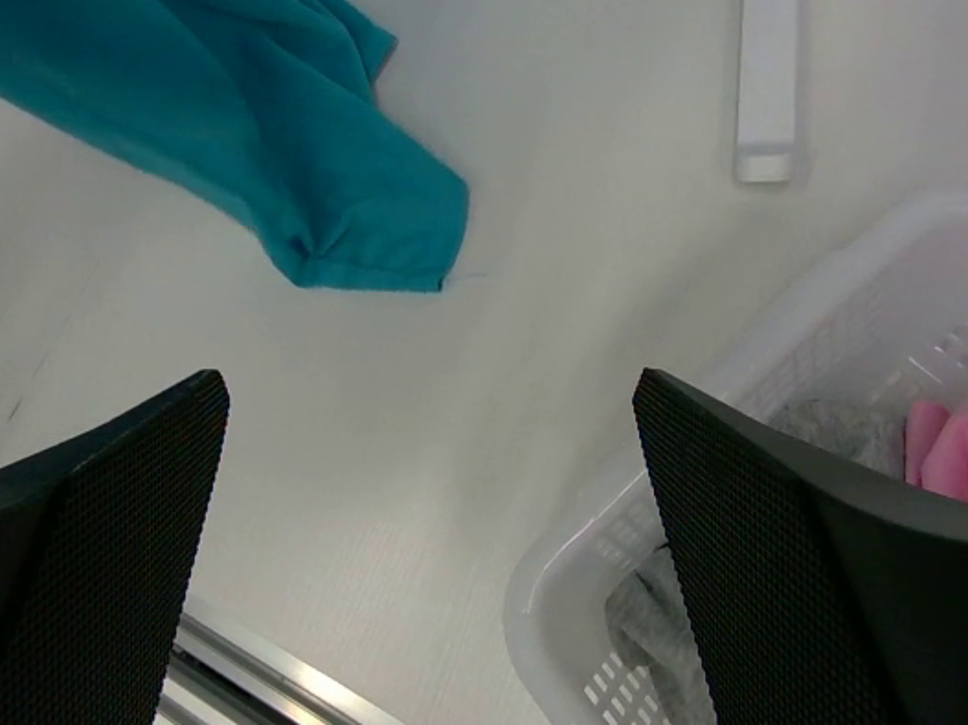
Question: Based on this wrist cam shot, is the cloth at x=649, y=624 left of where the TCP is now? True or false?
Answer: False

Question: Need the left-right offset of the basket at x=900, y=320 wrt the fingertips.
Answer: Right by 8.1 inches

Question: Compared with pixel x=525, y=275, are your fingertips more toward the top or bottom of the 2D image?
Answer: Bottom

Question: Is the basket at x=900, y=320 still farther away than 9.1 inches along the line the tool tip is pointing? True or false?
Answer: False

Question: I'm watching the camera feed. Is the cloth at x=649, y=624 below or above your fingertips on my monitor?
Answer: Below

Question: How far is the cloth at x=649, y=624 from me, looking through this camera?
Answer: 11.2 inches

